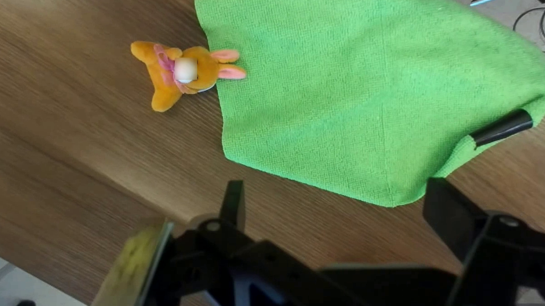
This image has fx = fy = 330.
Find the depth of pixel (310, 133). -> 31.5 centimeters
Quick one: depth of pixel (49, 26)? -> 32.3 centimeters
Pixel (461, 111) or pixel (170, 177), farther from camera? -> pixel (170, 177)
What distance separates pixel (484, 187) from pixel (81, 124)? -> 40.5 centimeters
Please report the distance between the lens and pixel (408, 166). -> 31.2 centimeters
please estimate depth for pixel (81, 124) -> 34.4 centimeters
For this image, determine the depth of pixel (484, 187). -> 31.7 centimeters
